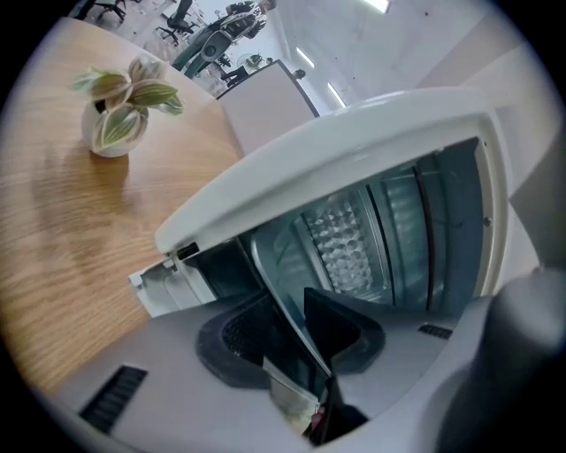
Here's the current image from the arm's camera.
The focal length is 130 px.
[INFO] pixel (184, 244) z-depth: 6.9 cm
[INFO] deeper of pixel (167, 226) and pixel (368, 297): pixel (368, 297)
[INFO] more distant: pixel (324, 185) or pixel (175, 163): pixel (175, 163)
[INFO] point-to-point distance pixel (324, 185)–pixel (184, 244): 8.3 cm
[INFO] pixel (261, 109) z-depth: 31.6 cm
[INFO] depth to pixel (325, 239): 30.2 cm
